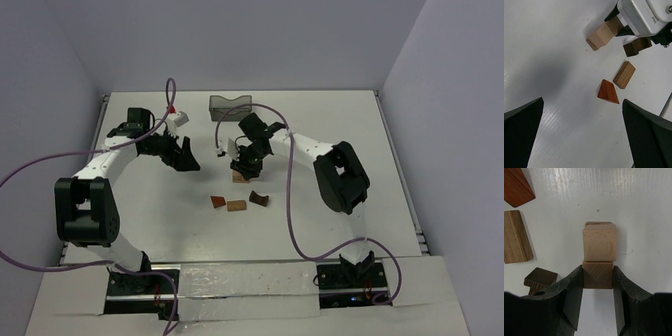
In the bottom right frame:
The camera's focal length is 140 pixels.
> Let me know the depth of the darker tan cube near x=598, y=274.
13.2 centimeters from the camera.
> The pale cube near x=599, y=242, left or right of the fingertips, and how much?
That's 0.2 centimeters right.
